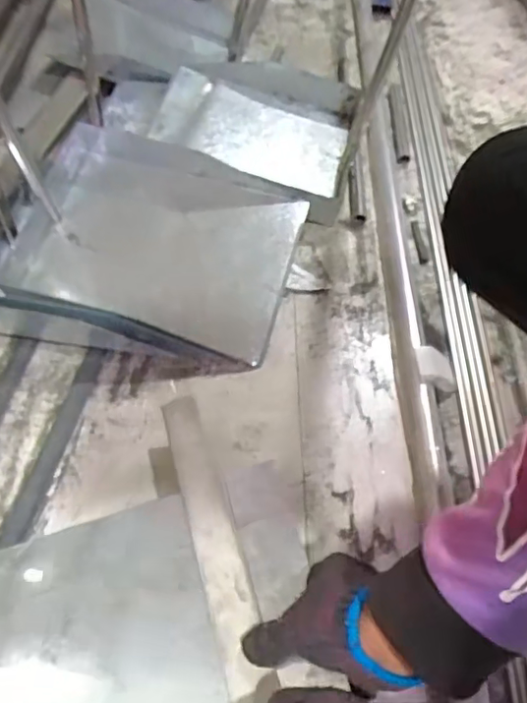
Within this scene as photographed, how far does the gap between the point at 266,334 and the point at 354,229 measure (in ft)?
0.77

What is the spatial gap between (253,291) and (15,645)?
0.44m

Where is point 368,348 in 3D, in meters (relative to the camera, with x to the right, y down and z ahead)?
(0.125, -0.003, 0.687)

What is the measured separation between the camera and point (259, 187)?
2.532 feet

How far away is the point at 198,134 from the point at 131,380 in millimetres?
430

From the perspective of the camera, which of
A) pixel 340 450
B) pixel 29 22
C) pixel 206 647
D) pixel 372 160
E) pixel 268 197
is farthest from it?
pixel 29 22

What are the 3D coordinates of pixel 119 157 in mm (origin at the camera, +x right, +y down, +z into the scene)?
(-193, -260, 784)

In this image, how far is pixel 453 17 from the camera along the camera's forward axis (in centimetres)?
126.6

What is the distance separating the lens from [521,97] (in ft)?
3.46

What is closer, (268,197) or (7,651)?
(7,651)

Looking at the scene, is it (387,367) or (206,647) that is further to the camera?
(387,367)

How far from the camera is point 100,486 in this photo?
573 mm

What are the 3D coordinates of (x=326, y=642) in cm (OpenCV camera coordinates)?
(4.3, 19.5, 38.0)

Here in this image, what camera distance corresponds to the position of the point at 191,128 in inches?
34.81

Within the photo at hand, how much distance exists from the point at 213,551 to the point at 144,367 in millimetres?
249

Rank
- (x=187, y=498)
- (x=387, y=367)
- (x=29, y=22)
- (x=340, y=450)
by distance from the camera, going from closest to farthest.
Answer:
(x=187, y=498) → (x=340, y=450) → (x=387, y=367) → (x=29, y=22)

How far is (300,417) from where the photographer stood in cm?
63.0

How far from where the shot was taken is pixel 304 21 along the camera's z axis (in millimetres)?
1256

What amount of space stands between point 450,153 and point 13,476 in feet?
2.64

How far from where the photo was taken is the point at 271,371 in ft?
2.18

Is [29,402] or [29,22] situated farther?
[29,22]

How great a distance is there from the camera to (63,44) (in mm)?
1316

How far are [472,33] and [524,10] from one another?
188mm
